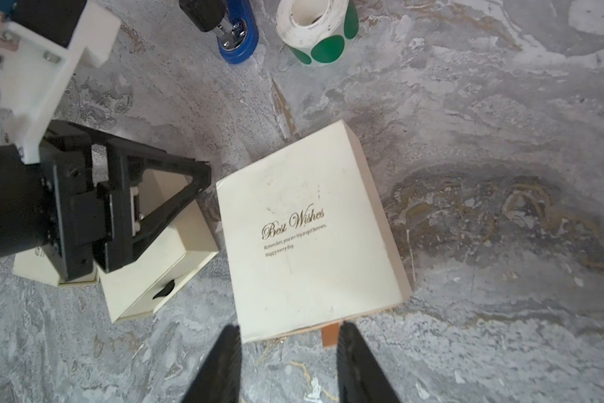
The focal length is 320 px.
Depth estimate for the small box near (317,270), please. Tell me briefly.
The distance from the camera to the small box near (317,270) is 6.7 inches.
On which side, left or right, of the fingers is the small box near (317,270)? Tell me briefly.
The small box near (317,270) lies to the gripper's right.
